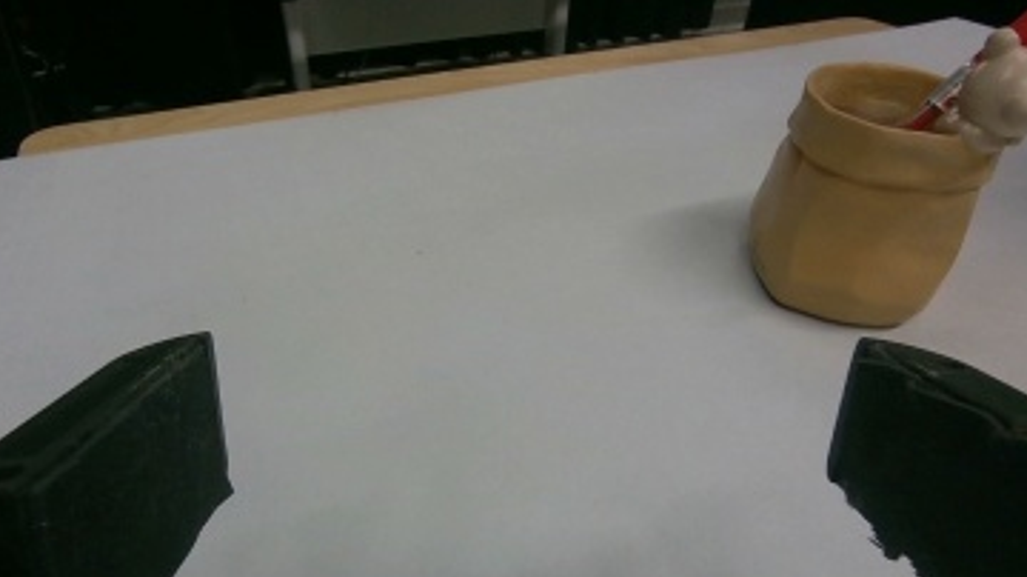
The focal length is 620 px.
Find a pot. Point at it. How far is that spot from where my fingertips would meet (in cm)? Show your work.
Where the fingertips would meet: at (520, 376), depth ≈ 11.4 cm
Pot: at (868, 198), depth ≈ 21.9 cm
Forward = object depth - fingertip depth = 21.9 - 11.4 = 10.5 cm
Right of the fingertips ≈ 13.3 cm
Down from the fingertips ≈ -5.6 cm
Distance = sqrt(forward^2 + right^2 + down^2) = sqrt(10.5^2 + 13.3^2 + (-5.6)^2) = 17.8 cm
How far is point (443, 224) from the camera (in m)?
0.308
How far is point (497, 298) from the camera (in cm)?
26.5
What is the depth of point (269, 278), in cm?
27.6
